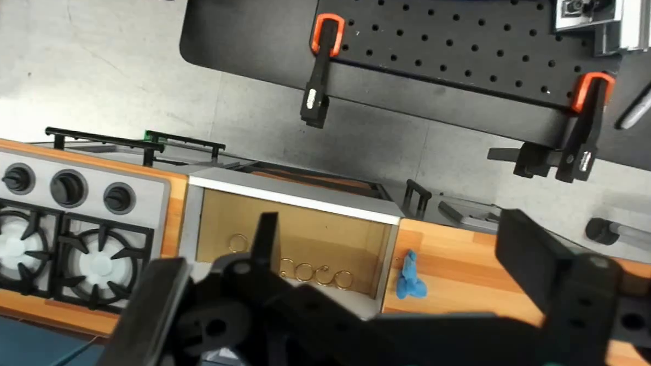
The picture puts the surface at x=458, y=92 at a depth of 43.3 centimetres.
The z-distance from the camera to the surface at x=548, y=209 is 118.9 centimetres.
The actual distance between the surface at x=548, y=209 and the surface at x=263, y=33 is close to 107.0 centimetres.
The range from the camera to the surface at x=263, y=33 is 44.7 centimetres.
